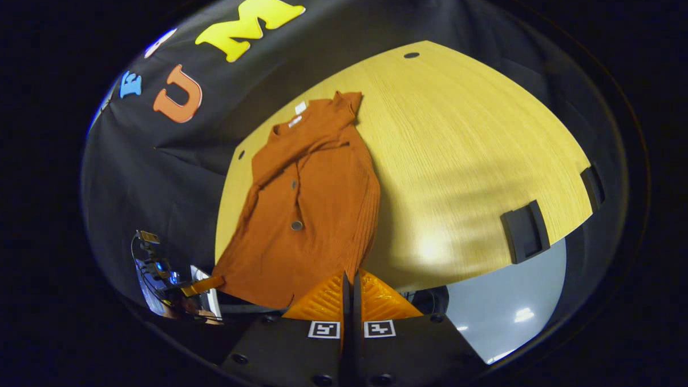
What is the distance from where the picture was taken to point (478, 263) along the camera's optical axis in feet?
0.569

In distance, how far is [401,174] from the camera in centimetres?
28.9

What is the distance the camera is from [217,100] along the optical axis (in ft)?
1.670

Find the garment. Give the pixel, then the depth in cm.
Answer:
(310,212), 36.0 cm

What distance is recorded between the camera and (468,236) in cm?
19.6

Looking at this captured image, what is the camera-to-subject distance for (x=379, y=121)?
1.179 ft

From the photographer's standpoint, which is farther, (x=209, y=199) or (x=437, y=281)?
(x=209, y=199)

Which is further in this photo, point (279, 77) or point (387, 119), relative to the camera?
point (279, 77)

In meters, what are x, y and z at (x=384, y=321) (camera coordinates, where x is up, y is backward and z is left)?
(-0.067, -0.064, -0.018)

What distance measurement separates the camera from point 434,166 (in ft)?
0.852

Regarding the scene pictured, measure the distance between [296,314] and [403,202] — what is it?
233mm

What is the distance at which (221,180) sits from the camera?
0.925 meters

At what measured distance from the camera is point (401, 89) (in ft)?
1.186

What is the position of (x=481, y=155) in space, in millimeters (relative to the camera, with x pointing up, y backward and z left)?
(67, -218, -210)

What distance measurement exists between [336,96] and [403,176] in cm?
33.0

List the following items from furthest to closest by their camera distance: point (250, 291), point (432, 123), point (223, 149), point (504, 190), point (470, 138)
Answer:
point (223, 149)
point (250, 291)
point (432, 123)
point (470, 138)
point (504, 190)

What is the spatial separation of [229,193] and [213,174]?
369 millimetres

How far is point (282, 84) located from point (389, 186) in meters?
0.597
